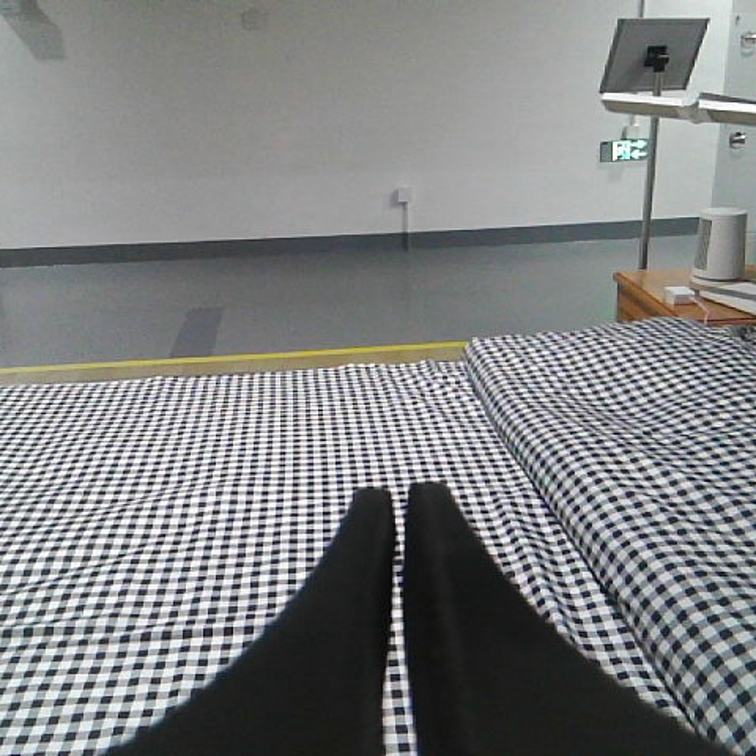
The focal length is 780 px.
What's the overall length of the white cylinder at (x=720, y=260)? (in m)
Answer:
Approximately 0.18 metres.
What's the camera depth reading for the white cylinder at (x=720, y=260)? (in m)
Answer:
Somewhere near 1.97 metres.
